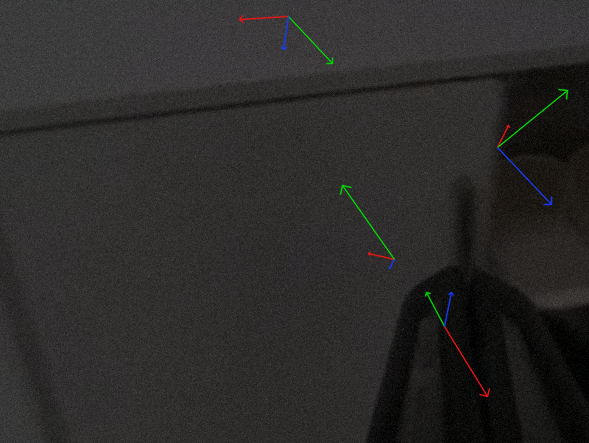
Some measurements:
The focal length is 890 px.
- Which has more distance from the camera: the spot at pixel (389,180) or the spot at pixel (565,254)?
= spot at pixel (565,254)
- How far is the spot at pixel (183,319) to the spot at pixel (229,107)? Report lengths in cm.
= 11.1
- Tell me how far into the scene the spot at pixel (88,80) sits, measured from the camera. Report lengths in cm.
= 38.2
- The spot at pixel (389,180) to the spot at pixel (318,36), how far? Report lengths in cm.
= 7.1
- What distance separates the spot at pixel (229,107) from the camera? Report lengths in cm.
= 38.5
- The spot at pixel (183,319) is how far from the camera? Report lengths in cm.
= 43.7
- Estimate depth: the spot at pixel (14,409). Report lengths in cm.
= 79.3
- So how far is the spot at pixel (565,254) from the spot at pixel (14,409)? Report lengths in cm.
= 49.2
